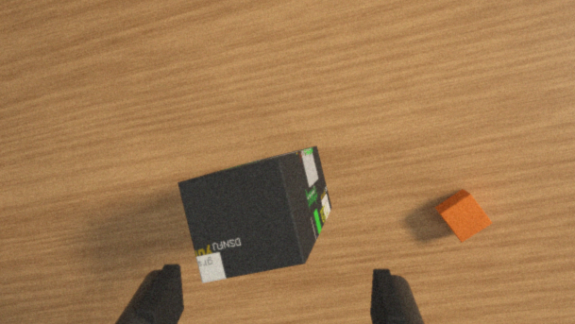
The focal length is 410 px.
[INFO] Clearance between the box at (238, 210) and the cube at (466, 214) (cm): 7.1
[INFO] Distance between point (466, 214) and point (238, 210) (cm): 15.9
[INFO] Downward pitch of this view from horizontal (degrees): 78
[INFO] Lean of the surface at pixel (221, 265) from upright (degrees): 90
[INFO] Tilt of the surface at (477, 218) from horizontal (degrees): 0
